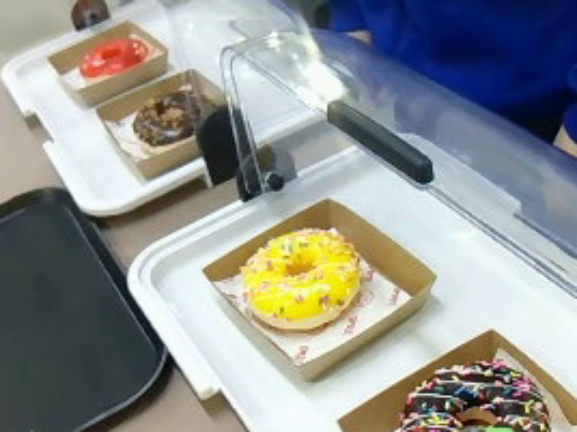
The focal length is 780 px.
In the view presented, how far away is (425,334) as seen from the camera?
1.842 feet

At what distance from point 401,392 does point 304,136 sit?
0.281 m

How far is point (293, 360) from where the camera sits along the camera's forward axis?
0.545 m

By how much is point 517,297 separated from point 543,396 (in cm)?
11.9

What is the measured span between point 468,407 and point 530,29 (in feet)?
1.131

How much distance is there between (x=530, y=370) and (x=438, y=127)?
0.560ft

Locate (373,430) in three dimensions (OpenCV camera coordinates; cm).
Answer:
(5.5, 14.0, 49.2)

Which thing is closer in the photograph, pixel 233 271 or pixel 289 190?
pixel 233 271

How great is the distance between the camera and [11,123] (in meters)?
0.956

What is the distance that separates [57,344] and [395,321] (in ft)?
0.923

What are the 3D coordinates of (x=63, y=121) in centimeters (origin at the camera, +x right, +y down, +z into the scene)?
(-27.5, -11.5, 92.0)

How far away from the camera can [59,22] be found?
327.5 centimetres

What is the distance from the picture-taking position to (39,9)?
322.2cm

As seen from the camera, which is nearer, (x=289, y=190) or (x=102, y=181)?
(x=289, y=190)

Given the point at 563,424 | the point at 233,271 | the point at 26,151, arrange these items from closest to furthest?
the point at 563,424
the point at 233,271
the point at 26,151

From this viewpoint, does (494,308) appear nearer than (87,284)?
Yes

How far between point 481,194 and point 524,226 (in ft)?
0.132

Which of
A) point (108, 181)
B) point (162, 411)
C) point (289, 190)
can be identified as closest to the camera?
point (162, 411)

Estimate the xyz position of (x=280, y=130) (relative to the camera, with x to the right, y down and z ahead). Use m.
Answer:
(-0.007, -0.076, 0.685)

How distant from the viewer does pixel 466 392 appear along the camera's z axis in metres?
0.471

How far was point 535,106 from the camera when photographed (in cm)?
69.4

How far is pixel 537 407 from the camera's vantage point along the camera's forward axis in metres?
0.456

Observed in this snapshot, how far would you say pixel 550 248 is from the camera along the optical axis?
0.393 metres
